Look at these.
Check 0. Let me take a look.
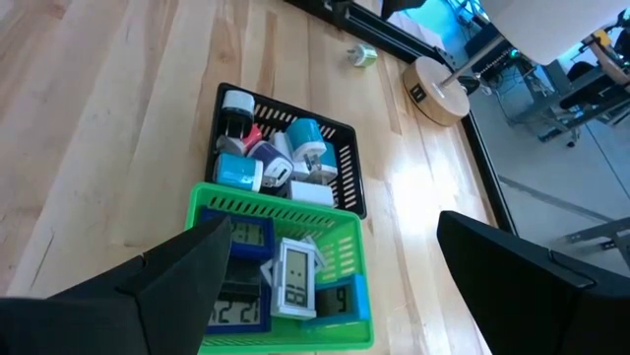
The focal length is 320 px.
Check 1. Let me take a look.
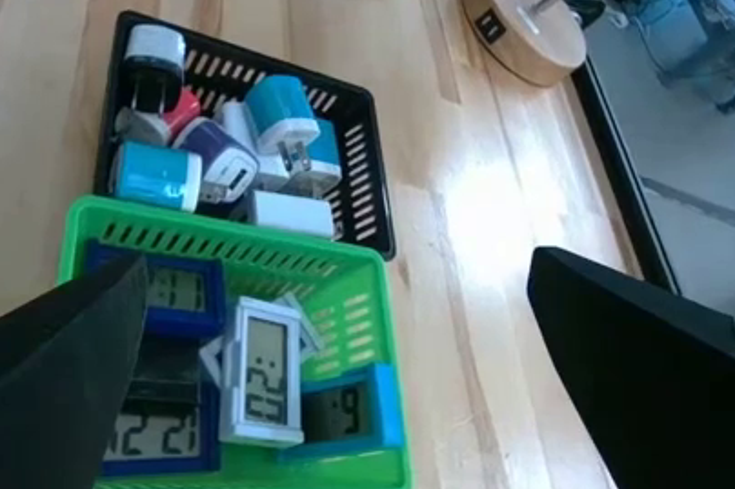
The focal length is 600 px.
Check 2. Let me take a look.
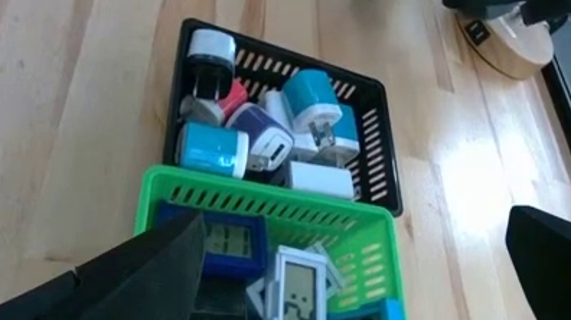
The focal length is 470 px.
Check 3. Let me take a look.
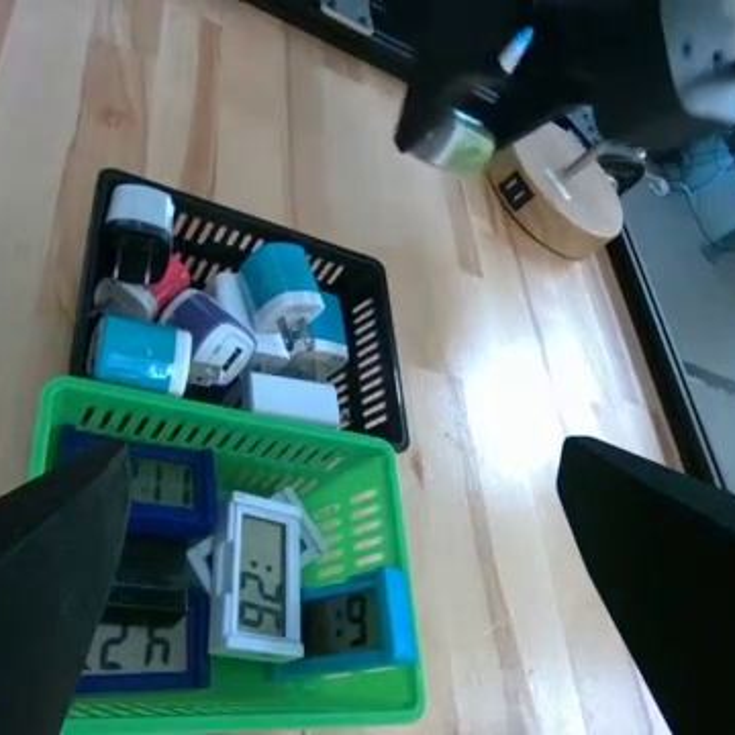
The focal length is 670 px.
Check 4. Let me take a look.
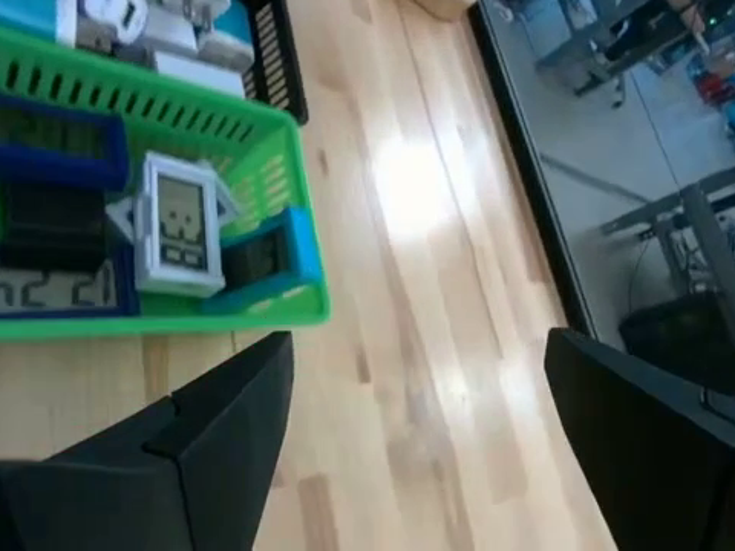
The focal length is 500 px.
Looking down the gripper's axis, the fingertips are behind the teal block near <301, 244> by 5 in.
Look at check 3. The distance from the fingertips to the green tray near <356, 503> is 8 in.
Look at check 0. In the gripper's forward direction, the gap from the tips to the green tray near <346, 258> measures 6 in.
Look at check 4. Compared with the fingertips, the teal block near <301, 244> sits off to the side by 2 in to the left.
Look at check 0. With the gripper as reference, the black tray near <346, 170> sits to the right.
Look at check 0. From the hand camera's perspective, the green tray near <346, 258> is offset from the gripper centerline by 5 in down.
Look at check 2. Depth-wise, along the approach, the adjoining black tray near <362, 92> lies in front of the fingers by 10 in.
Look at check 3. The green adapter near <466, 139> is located 11 in from the end effector's fingertips.
